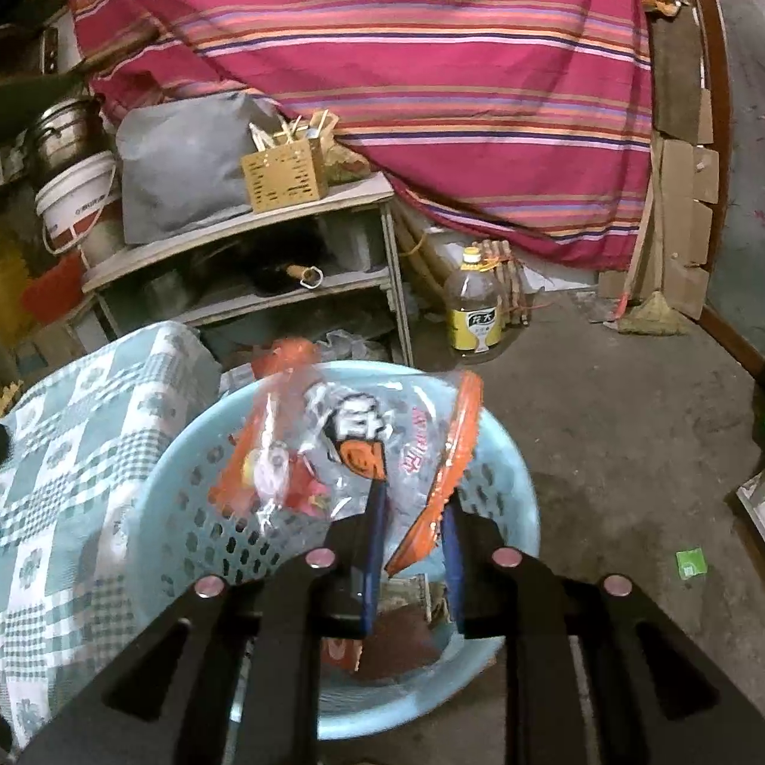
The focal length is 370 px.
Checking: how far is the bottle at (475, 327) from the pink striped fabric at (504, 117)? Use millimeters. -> Around 651 millimeters.
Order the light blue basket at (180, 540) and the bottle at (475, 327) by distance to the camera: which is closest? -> The light blue basket.
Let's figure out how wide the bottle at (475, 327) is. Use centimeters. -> Around 15.4 centimeters.
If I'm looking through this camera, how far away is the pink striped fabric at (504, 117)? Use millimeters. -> Around 821 millimeters.
